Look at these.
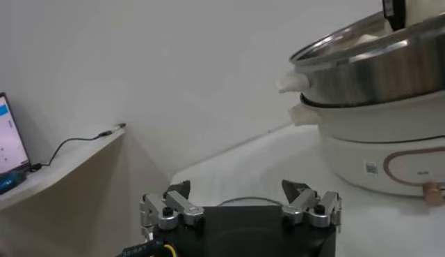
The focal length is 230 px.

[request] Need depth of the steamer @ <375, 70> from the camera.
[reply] Roughly 25.0 cm from the viewpoint.
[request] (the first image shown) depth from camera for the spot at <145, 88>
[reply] Roughly 70.0 cm from the viewpoint.
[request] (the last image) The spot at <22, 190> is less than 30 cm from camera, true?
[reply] nope
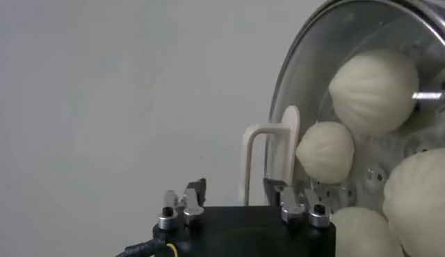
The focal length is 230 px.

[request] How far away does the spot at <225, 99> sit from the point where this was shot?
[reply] The spot at <225, 99> sits about 51.9 cm away.
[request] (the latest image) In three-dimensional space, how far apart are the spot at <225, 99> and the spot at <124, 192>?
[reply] Straight line: 32.6 cm.
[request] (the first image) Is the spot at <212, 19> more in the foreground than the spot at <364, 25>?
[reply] nope
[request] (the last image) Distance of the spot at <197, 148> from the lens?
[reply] About 53.2 cm from the camera.
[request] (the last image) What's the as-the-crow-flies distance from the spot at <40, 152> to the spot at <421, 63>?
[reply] ~69.0 cm
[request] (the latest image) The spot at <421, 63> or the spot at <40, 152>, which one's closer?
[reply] The spot at <421, 63>, I think.
